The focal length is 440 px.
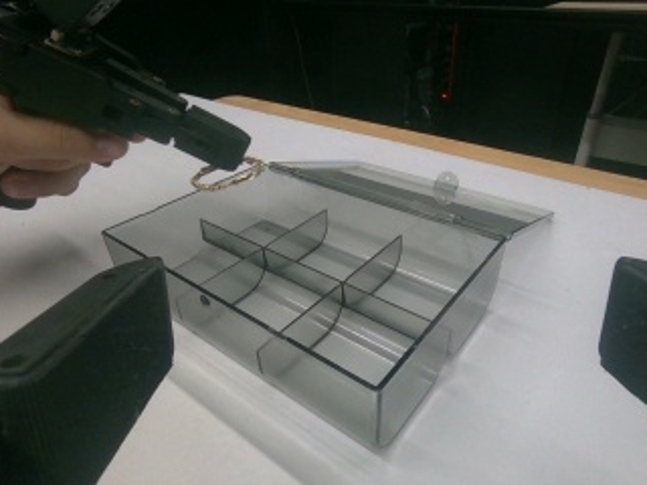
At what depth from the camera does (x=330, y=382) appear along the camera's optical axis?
0.164 m

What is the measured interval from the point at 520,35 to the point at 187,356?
1.781m

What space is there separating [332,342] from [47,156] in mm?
189

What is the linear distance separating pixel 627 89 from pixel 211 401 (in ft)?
6.010

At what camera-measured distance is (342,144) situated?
1.596ft

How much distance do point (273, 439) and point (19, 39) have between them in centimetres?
22.2

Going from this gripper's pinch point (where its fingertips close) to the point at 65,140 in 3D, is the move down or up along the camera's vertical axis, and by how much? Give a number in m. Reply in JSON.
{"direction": "up", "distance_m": 0.062}

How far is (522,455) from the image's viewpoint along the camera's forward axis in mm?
171

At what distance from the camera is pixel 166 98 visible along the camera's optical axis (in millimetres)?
255

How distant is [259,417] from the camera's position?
0.623ft

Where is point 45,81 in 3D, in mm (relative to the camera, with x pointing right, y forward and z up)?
(-139, 223, 81)

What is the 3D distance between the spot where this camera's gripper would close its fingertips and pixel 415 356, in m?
0.068

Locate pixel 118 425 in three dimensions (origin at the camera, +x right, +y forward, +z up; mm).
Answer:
(-34, 73, -30)

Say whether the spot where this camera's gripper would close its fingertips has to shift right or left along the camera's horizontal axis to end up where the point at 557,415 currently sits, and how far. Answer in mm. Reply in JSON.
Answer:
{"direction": "right", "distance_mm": 89}

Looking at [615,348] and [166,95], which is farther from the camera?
[166,95]

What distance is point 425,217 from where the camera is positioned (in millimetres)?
252

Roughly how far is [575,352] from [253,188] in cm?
22.8

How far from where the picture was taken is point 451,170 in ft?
1.377

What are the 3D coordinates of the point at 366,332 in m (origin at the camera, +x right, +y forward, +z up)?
(0.023, 0.227, -0.046)

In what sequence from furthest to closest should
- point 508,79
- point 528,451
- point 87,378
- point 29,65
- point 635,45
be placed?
1. point 508,79
2. point 635,45
3. point 29,65
4. point 528,451
5. point 87,378

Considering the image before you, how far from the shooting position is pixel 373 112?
1.887 m

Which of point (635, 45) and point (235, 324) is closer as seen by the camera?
point (235, 324)

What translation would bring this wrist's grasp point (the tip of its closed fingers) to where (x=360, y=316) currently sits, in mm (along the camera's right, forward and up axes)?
(8, 120, -33)

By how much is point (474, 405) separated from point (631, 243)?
0.198 metres

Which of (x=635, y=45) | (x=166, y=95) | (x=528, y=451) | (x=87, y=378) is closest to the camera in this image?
(x=87, y=378)

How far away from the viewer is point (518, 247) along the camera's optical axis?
300mm

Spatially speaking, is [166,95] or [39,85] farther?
[166,95]
